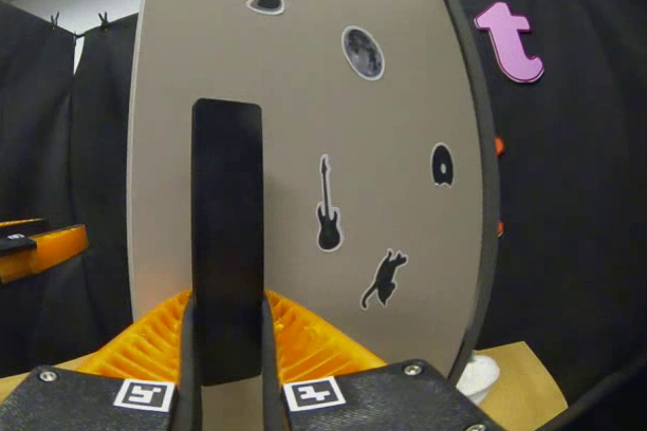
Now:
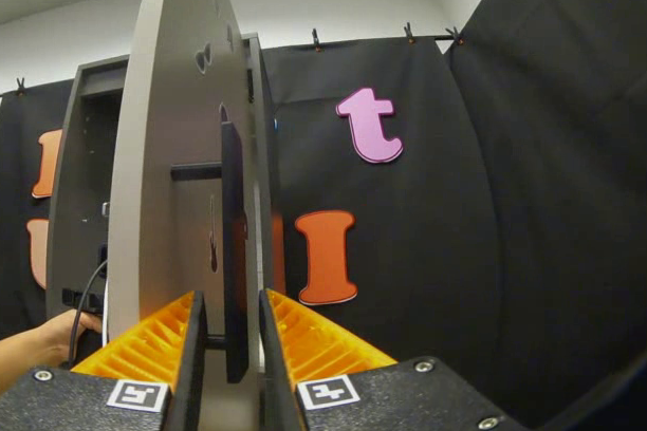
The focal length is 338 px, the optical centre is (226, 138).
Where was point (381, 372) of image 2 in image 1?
on the gripper
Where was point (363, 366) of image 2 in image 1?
on the gripper
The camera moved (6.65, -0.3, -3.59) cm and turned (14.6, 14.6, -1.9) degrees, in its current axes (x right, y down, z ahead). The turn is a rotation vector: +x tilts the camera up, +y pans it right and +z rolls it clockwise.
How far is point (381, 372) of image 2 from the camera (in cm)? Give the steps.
Same point in image 1: it moves with the camera, so can't triangulate
Depth: about 6.2 cm
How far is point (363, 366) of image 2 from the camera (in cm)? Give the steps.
Same point in image 1: it moves with the camera, so can't triangulate
Depth: about 7.0 cm
